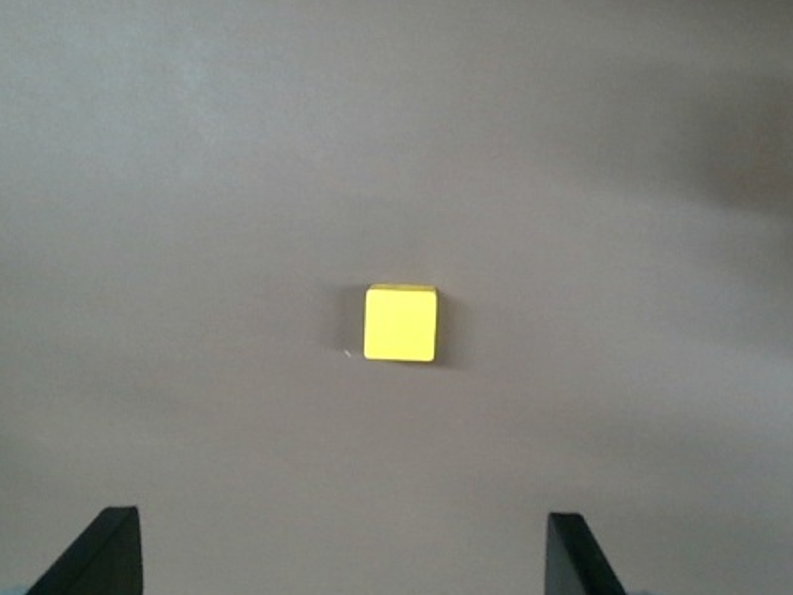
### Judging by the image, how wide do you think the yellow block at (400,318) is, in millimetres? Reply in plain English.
A grasp on the yellow block at (400,318) requires a jaw opening of about 50 millimetres.

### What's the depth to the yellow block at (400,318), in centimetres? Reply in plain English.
From where the picture was taken, the yellow block at (400,318) is about 48.9 centimetres away.

